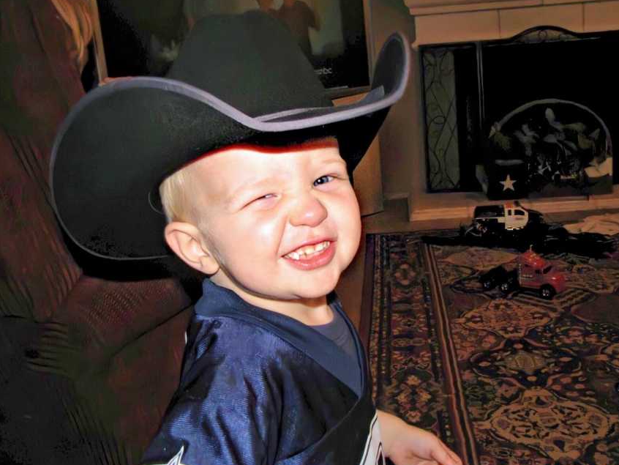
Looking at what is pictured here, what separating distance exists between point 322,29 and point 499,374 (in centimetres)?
226

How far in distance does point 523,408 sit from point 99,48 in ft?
4.79

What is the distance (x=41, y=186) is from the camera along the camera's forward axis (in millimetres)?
883

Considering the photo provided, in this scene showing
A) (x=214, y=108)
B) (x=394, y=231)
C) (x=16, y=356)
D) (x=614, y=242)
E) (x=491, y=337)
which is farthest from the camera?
(x=394, y=231)

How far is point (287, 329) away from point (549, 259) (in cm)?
235

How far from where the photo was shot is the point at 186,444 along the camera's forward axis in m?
0.66

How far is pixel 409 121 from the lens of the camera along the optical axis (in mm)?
3909

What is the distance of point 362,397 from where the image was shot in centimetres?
87

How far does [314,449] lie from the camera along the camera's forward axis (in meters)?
0.77

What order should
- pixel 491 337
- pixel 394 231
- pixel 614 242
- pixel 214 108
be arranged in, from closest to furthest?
pixel 214 108
pixel 491 337
pixel 614 242
pixel 394 231

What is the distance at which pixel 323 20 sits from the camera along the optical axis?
357 cm

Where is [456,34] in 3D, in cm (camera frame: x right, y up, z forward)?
(81, 110, 369)

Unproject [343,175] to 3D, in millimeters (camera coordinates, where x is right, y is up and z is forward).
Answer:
(41, 69, 805)

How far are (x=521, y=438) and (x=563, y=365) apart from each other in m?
0.41

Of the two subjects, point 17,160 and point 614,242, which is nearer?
point 17,160

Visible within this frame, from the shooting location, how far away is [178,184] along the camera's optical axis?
0.78m

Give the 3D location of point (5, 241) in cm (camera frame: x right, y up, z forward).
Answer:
(-36, -1, 78)

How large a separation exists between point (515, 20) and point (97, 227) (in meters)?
3.38

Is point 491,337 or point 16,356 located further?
point 491,337

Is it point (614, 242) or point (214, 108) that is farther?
point (614, 242)

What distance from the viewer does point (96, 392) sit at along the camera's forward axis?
2.97 feet

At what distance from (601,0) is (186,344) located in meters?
3.54

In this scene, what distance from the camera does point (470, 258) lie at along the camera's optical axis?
297cm
